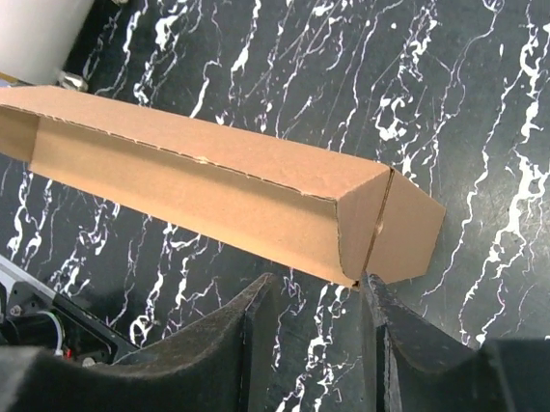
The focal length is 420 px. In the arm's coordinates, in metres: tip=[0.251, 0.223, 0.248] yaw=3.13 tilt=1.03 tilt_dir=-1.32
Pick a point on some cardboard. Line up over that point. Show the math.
Cardboard: at (327, 189)
Going straight down, the gripper lands at: (432, 279)
Gap right in the picture ≈ -0.002 m
Gap up in the picture ≈ 0.037 m
Picture right, in the arm's axes = (cos(yaw), sin(yaw)) = (cos(3.13), sin(3.13)) = (-1.000, 0.012)
Picture up, in the arm's axes = (-sin(yaw), cos(yaw)) = (-0.012, -1.000)
Move = gap right × picture right + gap up × picture up = -0.002 × (-1.000, 0.012) + 0.037 × (-0.012, -1.000) = (0.002, -0.037) m
Goal = tip + move = (0.251, 0.223) + (0.002, -0.037) = (0.253, 0.186) m
Distance to move = √(0.002² + (-0.037)²) = 0.037 m
Lined up before moving (within 0.02 m)? 0.037 ≥ 0.02, so no
